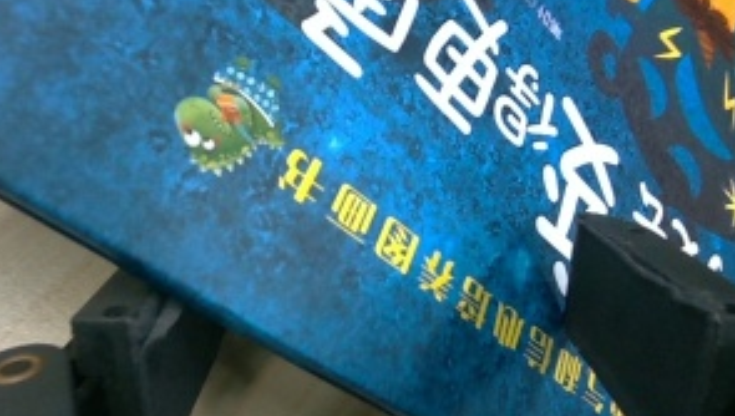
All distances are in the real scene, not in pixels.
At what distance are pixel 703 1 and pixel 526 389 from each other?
16.1 cm

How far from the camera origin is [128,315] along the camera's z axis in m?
0.062

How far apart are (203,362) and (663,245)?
2.86 inches

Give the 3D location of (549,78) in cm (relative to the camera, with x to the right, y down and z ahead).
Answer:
(3.8, -2.8, 11.6)

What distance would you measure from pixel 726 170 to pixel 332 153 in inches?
5.77

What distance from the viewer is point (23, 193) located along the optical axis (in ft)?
0.190

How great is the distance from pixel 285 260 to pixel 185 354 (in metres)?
0.018

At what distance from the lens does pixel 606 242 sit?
86 millimetres

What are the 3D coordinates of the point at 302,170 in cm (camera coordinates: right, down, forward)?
(-0.9, -0.5, 7.7)

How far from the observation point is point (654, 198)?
137mm

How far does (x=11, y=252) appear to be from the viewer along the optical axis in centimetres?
10.3

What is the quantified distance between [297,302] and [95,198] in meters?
0.028

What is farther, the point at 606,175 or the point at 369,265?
the point at 606,175

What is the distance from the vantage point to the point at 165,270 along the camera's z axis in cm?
6.4

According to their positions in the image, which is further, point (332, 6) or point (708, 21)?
point (708, 21)

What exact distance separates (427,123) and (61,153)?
5.5cm

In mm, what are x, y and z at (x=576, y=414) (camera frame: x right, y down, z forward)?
(38, 38, 100)

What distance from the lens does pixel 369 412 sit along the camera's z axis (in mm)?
117

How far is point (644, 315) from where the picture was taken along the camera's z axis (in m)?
0.076

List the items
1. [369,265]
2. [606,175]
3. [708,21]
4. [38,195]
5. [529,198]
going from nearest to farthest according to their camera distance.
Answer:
[38,195] < [369,265] < [529,198] < [606,175] < [708,21]

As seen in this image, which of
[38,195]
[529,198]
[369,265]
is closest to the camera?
[38,195]

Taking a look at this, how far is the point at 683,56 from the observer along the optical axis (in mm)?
169

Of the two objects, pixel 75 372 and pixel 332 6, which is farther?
pixel 332 6
